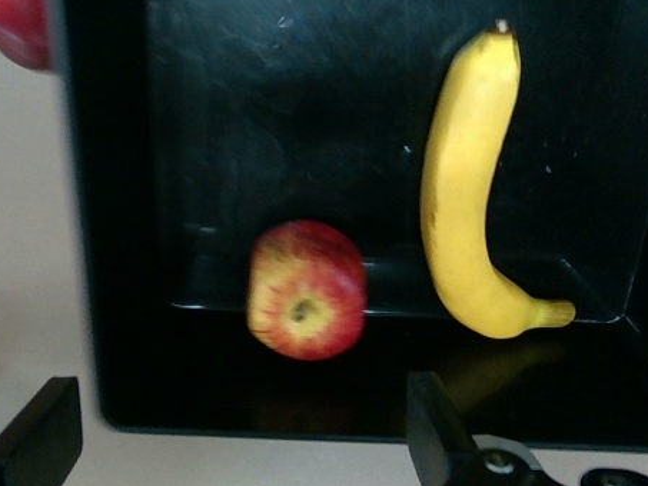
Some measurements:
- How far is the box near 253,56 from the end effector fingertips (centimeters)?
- The fingertips are 19.7 cm from the box near 253,56.
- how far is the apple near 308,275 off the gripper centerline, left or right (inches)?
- It's 0.9 in right.
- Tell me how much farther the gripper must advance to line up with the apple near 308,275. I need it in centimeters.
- 12.3 cm in the pointing direction.
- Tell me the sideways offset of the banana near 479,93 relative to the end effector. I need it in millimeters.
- 110 mm right, roughly.
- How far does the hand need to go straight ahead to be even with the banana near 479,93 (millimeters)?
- Still 123 mm.
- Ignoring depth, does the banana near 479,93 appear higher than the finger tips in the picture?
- Yes.
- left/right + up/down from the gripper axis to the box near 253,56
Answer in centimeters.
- The in-plane displacement from the gripper axis to the box near 253,56 amounts to 0.6 cm left and 11.7 cm up.
